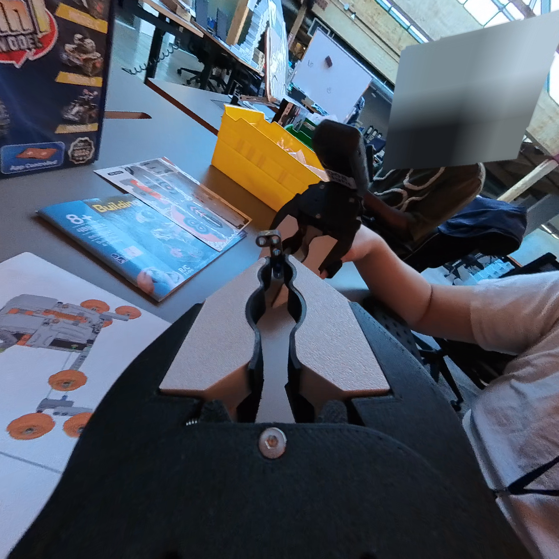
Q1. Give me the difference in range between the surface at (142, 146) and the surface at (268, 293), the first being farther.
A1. Approximately 7.4 cm.

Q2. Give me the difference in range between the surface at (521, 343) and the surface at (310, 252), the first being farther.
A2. Approximately 9.3 cm.

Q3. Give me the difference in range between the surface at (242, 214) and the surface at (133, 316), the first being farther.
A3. Approximately 20.4 cm.

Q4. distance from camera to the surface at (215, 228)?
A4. Its depth is about 31.5 cm.

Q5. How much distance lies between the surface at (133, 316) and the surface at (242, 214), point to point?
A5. Straight line: 25.1 cm.

